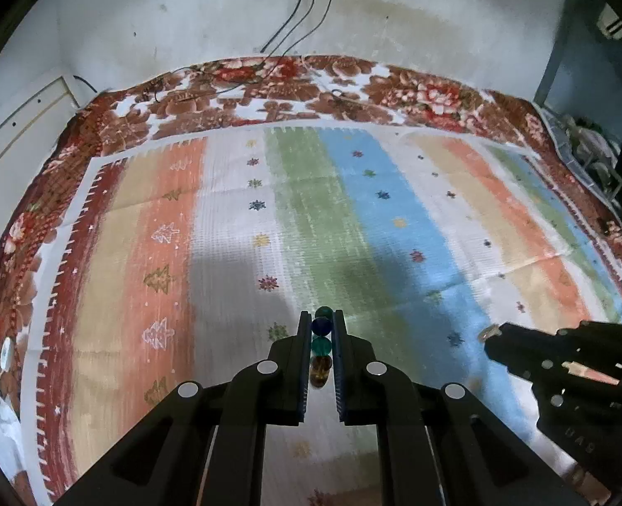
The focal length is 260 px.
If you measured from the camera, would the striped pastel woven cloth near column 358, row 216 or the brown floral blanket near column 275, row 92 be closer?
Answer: the striped pastel woven cloth
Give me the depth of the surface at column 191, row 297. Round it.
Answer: Looks like 26 centimetres.
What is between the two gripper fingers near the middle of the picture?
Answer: A few dark, shiny beads
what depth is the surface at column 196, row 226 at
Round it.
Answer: Its depth is about 32 centimetres.
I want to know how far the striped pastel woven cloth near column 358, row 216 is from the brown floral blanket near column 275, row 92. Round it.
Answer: The distance is about 49 centimetres.
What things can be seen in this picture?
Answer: A black gripper holding a string of beads, a striped cloth, a brown floral blanket, a pale wall and some dark cables.
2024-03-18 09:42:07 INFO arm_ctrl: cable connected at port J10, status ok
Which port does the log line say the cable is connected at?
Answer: J10
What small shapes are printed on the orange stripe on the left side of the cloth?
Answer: Little Christmas trees
